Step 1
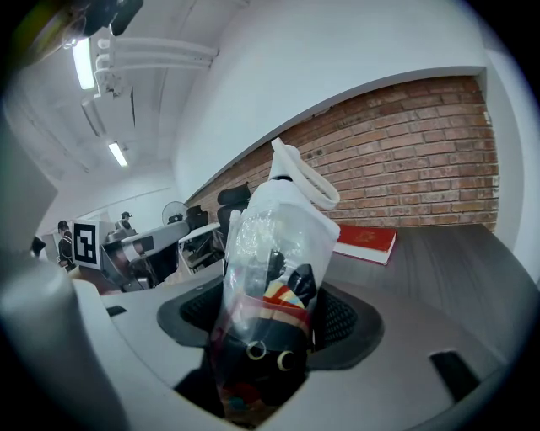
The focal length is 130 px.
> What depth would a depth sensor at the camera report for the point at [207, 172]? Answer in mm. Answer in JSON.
{"answer_mm": 1682}
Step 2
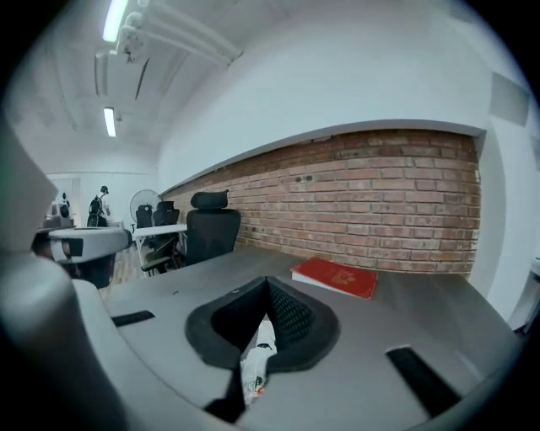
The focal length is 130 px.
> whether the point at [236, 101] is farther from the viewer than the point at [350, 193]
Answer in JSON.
{"answer": true}
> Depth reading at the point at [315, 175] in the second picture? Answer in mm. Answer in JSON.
{"answer_mm": 732}
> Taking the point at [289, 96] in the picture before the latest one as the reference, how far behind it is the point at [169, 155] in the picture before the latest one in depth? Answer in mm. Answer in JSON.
{"answer_mm": 2947}
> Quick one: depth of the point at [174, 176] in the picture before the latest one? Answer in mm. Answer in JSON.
{"answer_mm": 3730}
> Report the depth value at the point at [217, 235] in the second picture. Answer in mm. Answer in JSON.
{"answer_mm": 934}
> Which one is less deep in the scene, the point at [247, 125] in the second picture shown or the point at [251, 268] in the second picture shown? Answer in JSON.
{"answer": "point at [251, 268] in the second picture shown"}
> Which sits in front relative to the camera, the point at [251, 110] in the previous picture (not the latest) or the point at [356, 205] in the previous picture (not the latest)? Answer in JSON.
{"answer": "point at [356, 205] in the previous picture (not the latest)"}
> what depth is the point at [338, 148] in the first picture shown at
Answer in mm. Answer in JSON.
{"answer_mm": 646}
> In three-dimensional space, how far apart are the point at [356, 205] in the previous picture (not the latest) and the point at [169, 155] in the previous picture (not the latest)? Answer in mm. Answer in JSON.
{"answer_mm": 5271}
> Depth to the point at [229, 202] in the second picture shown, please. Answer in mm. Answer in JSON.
{"answer_mm": 1224}
